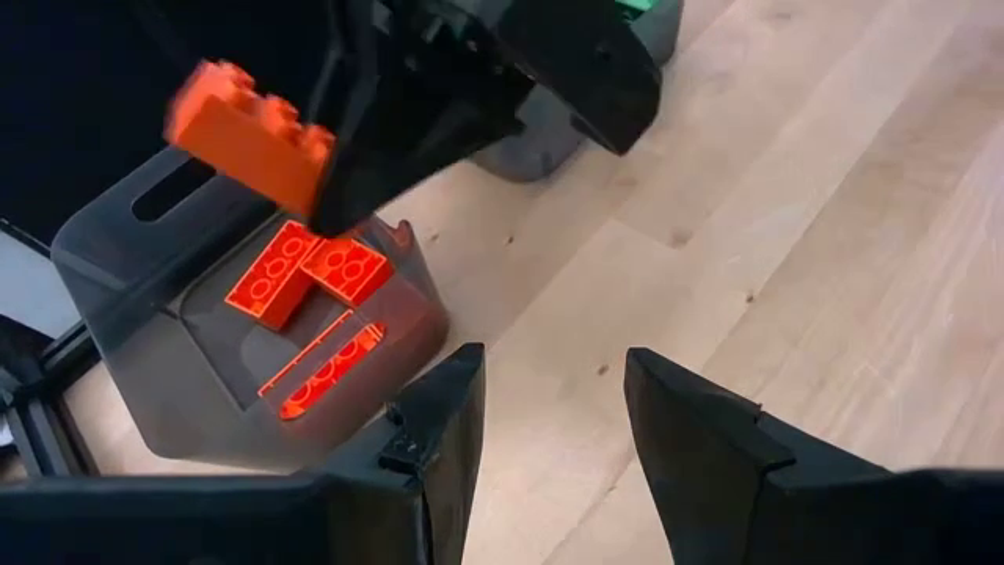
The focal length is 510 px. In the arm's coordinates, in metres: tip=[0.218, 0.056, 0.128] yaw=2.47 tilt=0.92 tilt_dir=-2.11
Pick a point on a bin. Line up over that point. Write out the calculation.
Bin: at (187, 298)
Going straight down, the gripper lands at: (584, 495)
Error right in the picture ≈ -0.257 m
Error up in the picture ≈ 0.133 m
Picture right, in the arm's axes = (cos(yaw), sin(yaw)) = (cos(2.47), sin(2.47)) = (-0.783, 0.622)
Picture up, in the arm's axes = (-sin(yaw), cos(yaw)) = (-0.622, -0.783)
Move = error right × picture right + error up × picture up = -0.257 × (-0.783, 0.622) + 0.133 × (-0.622, -0.783) = (0.119, -0.264) m
Target = tip + move = (0.218, 0.056) + (0.119, -0.264) = (0.337, -0.208) m
Length of the move = √(0.119² + (-0.264)²) = 0.290 m
Lined up already (within 0.02 m)? 0.290 ≥ 0.02, so no
